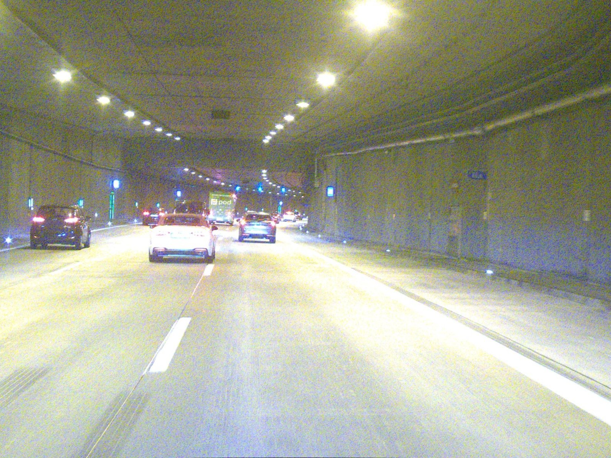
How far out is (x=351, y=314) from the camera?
19828 millimetres

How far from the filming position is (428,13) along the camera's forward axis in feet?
74.7

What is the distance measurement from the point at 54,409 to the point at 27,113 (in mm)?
46127

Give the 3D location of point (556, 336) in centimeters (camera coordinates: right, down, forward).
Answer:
(315, 133, 1646)

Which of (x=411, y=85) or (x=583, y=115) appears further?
(x=411, y=85)

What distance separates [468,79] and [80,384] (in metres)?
22.7

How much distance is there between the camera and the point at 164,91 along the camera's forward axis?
134ft

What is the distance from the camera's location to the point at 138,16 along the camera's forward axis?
23.7 m

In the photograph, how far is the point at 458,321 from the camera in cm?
1881

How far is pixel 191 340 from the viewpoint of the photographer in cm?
1564

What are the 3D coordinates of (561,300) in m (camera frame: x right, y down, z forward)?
(4.53, 1.26, 23.27)

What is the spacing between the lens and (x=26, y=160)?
55298 mm

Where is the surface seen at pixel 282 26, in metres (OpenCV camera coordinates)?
(-0.43, -3.71, 24.11)

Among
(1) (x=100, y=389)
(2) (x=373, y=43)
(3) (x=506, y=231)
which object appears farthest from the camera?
(3) (x=506, y=231)

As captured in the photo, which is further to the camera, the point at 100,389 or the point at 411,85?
the point at 411,85

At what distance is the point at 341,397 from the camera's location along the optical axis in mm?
10918

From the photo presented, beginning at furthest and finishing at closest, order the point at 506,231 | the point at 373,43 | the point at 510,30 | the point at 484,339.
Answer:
the point at 506,231 → the point at 373,43 → the point at 510,30 → the point at 484,339

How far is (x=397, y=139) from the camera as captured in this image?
5625 centimetres

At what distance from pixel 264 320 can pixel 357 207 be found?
61133 millimetres

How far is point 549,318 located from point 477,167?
1927 cm

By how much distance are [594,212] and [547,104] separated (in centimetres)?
450

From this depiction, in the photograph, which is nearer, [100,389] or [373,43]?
[100,389]

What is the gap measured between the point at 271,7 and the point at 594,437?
14.7 meters
